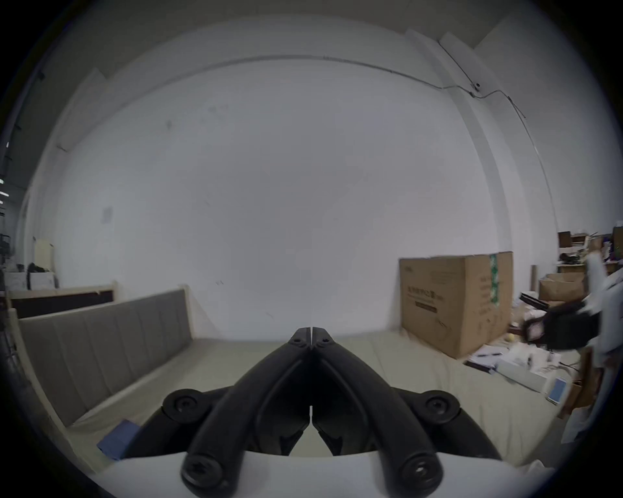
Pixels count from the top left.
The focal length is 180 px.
Query: Please report the distance between the lens and point <360, 312>. No need to be exact. Reply in plain English.
Result: I'd estimate 1.19 m.
Query: Looking at this photo, what's the depth of point <262, 288>? No need to be exact. Reply in plain English.
Result: It's roughly 1.15 m from the lens.
Query: Estimate the real-world distance between point <360, 312> and point <231, 256>. No need to be exact. Reply in plain English.
Result: I'd say 0.94 m.
Query: So which is further, point <227, 175> or point <449, 292>? Reply in plain English.
Result: My answer is point <227, 175>.
Query: What's the camera depth reading for point <231, 256>? No need to be exact. Reply in plain English.
Result: 1.14 m or so.
Query: How far does the camera sit from point <304, 310>? No need to be exact. Reply in plain English.
Result: Its depth is about 1.16 m.
